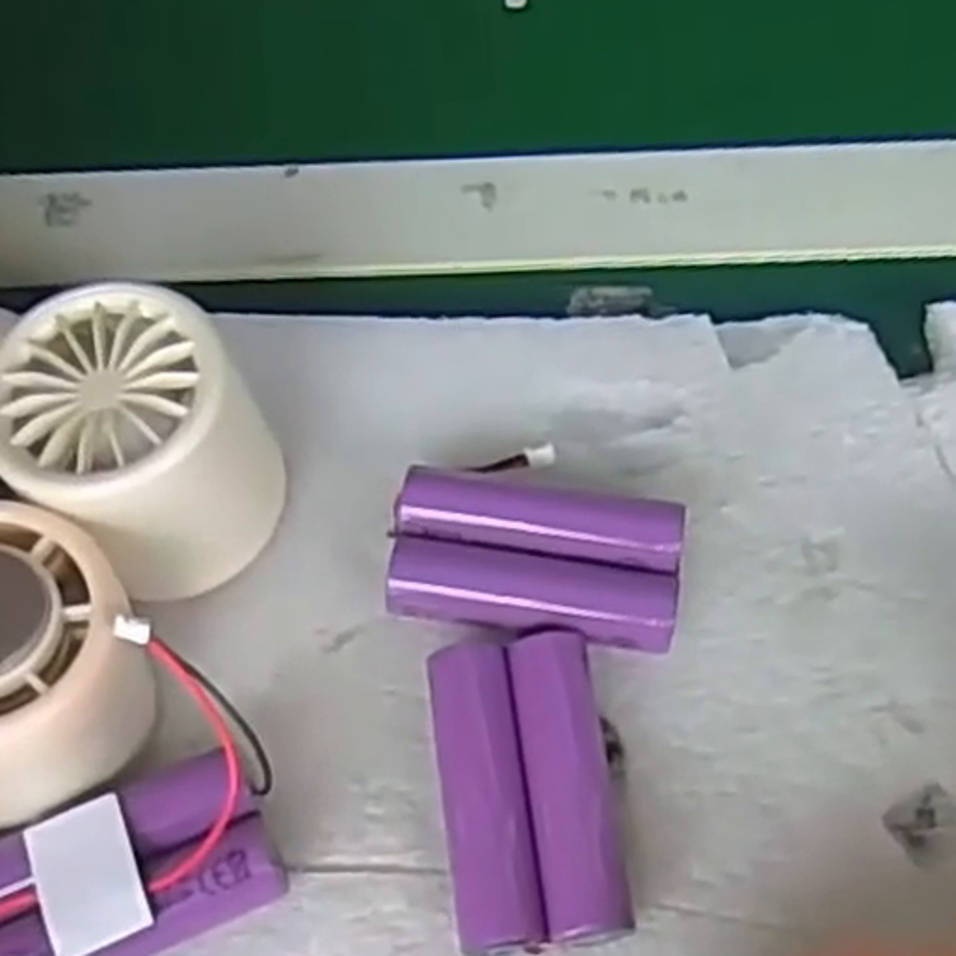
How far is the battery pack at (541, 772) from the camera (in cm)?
29.0
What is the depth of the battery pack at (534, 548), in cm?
31.0
